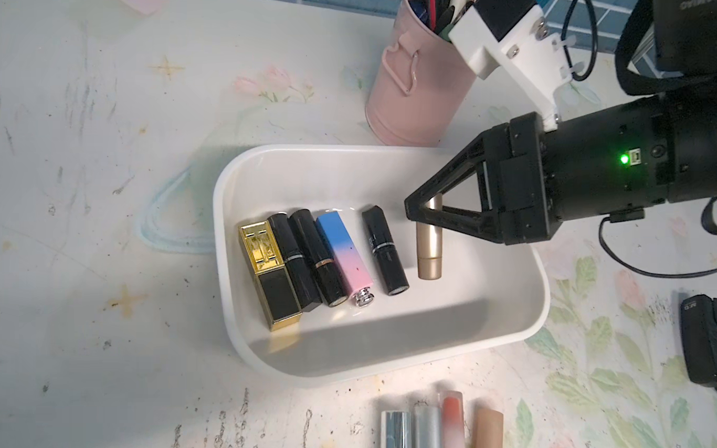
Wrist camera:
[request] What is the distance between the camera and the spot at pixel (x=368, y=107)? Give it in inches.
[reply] 15.8 in
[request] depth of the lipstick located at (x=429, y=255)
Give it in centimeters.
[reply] 26.4 cm
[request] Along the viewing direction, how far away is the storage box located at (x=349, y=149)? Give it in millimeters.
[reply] 294 mm
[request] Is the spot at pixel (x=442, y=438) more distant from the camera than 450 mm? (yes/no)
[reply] No
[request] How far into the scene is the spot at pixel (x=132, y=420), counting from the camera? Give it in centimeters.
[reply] 21.8 cm
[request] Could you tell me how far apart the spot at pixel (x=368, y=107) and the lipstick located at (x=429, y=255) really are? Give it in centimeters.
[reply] 20.0 cm
